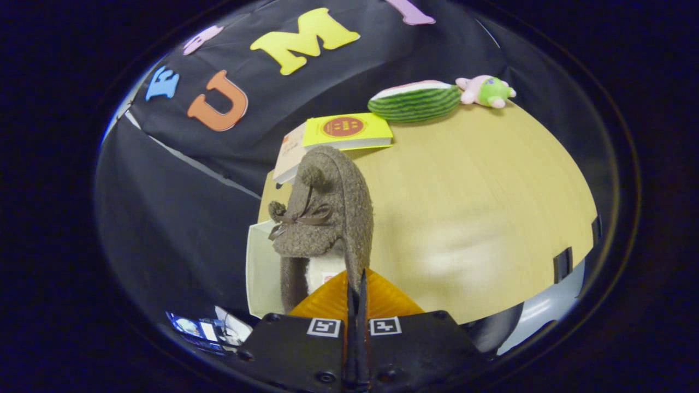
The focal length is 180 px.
**Question:** Taking depth into account, what's the distance between the watermelon plush at (x=415, y=100) and the spot at pixel (x=469, y=315) (cm)?
**Answer:** 58.4 centimetres.

**Question:** how far away is the wooden table at (x=480, y=191) from the pale storage box at (x=260, y=267)
Answer in cm.
**Answer:** 56.8 centimetres.

**Question:** I'm wondering how far the spot at pixel (x=264, y=246) is from the spot at pixel (x=375, y=222). Answer in cm.
**Answer:** 30.0 centimetres.

**Question:** What's the range from the camera to the spot at pixel (x=264, y=246) (cm)?
**Answer:** 41.9 centimetres.

**Question:** Estimate how far the spot at pixel (x=231, y=99) lies from the spot at pixel (x=238, y=261) in the physical scene. Answer in cm.
**Answer:** 97.7 centimetres.

**Question:** Is the distance from the camera to the watermelon plush at (x=415, y=100) greater than the distance to the wooden table at (x=480, y=191)? (yes/no)
**Answer:** Yes.

**Question:** Judging from the image, how far is the spot at pixel (x=254, y=309) from the spot at pixel (x=472, y=182) (cm)?
**Answer:** 62.5 centimetres.

**Question:** Depth reading at the spot at pixel (x=254, y=309) (cm)?
**Answer:** 31.5 centimetres.

